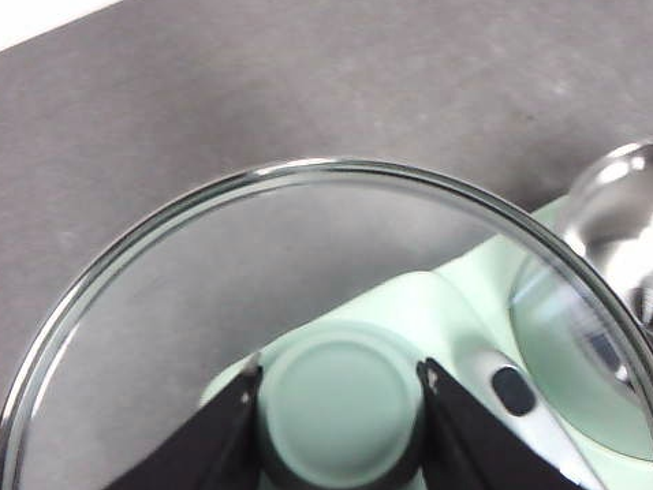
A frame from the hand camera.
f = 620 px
Input: The spot at pixel x=637, y=44 is how far from the spot at pixel x=157, y=210 in mm? No need to be exact. Say it as you would aloud.
Output: four hundred ninety-nine millimetres
Input: The spot at pixel x=530, y=239 — depth in mm? No need to be exact. Say it as you would aloud.
Output: one hundred sixty-five millimetres
Input: Which sits further from the lens, the spot at pixel x=181, y=98 or the spot at pixel x=157, y=210?
Output: the spot at pixel x=181, y=98
Input: For this image, determine the depth of the spot at pixel x=544, y=429. Give it in mm. No need to be exact. Say it as you would aloud.
Output: two hundred eighty-five millimetres
